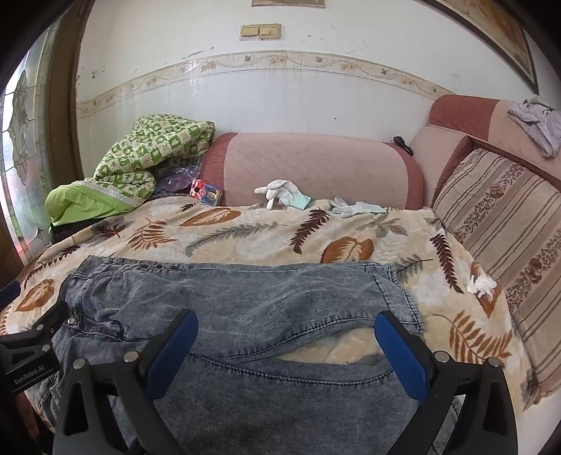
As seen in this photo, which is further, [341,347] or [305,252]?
[305,252]

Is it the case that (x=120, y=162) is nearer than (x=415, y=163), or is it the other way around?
(x=120, y=162)

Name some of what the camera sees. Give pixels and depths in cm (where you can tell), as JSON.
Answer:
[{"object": "green checked quilt", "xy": [147, 154], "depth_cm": 55.2}, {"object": "small red box", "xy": [207, 193], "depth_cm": 64.4}, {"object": "cream leaf-print blanket", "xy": [267, 238], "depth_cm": 47.7}, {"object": "crumpled white tissue", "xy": [482, 285]}]

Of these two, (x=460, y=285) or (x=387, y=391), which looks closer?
(x=387, y=391)

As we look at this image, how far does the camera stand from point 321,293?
26.8 centimetres

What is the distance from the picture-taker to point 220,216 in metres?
0.585

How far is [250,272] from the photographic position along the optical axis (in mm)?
377

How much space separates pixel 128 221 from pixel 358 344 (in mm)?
660

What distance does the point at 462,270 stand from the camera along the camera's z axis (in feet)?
1.220

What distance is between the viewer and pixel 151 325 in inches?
8.67

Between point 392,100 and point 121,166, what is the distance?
1.120 meters

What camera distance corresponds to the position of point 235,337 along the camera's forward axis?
23.3cm

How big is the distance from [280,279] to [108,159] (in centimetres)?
68.0

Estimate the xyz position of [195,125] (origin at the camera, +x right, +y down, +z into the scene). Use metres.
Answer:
(-0.307, -0.422, 0.614)

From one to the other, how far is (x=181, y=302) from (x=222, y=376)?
0.413 feet

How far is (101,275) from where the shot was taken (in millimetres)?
278

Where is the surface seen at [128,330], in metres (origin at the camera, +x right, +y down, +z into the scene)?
(-0.220, 0.119, 0.229)

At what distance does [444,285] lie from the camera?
0.350m
